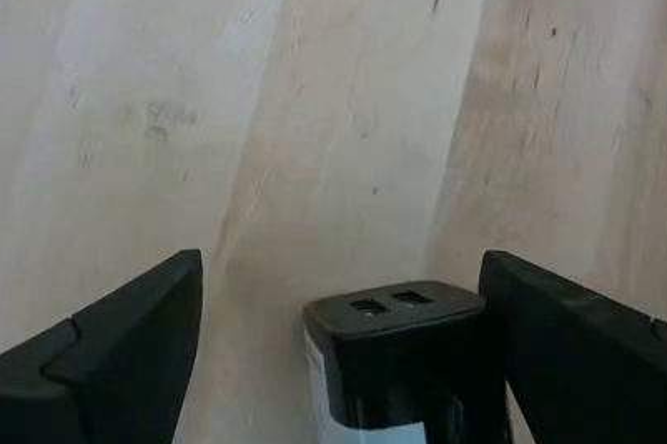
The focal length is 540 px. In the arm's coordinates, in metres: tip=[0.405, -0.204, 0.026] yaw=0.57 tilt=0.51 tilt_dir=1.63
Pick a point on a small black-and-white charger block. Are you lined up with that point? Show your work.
Small black-and-white charger block: at (393, 363)
Going straight down, the gripper lands at: (344, 274)
Error right in the picture ≈ -0.001 m
Error up in the picture ≈ -0.012 m
Picture right, in the arm's axes = (cos(yaw), sin(yaw)) = (cos(0.57), sin(0.57)) = (0.842, 0.540)
Picture up, in the arm's axes = (-sin(yaw), cos(yaw)) = (-0.540, 0.842)
Move = error right × picture right + error up × picture up = -0.001 × (0.842, 0.540) + (-0.012) × (-0.540, 0.842) = (0.006, -0.011) m
New position = tip + move = (0.405, -0.204) + (0.006, -0.011) = (0.411, -0.215) m
Length of the move = √(0.006² + (-0.011)²) = 0.013 m
Lined up (within 0.02 m)? 0.013 < 0.02, so yes
